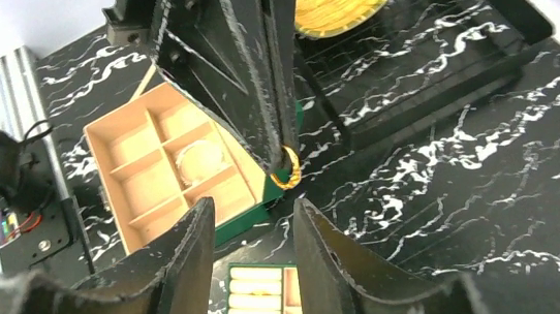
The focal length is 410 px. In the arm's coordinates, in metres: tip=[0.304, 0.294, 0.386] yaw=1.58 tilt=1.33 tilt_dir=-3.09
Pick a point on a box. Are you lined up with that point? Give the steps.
Box: pixel (163, 156)
Where the gripper would land if it went straight down: (309, 304)
Offset right in the picture ≈ -0.187 m
Offset up in the picture ≈ 0.194 m
Picture right, in the arm's axes = (cos(yaw), sin(yaw)) = (cos(1.58), sin(1.58)) = (-0.009, 1.000)
Picture up, in the arm's axes = (-sin(yaw), cos(yaw)) = (-1.000, -0.009)
Move = offset right · picture right + offset up · picture up = -0.187 · (-0.009, 1.000) + 0.194 · (-1.000, -0.009) = (-0.192, -0.189) m
Target = tip + move = (0.304, 0.294) + (-0.192, -0.189) = (0.112, 0.105) m
Distance to move = √((-0.192)² + (-0.189)²) = 0.269 m
Lined up (within 0.02 m)? 0.269 ≥ 0.02, so no
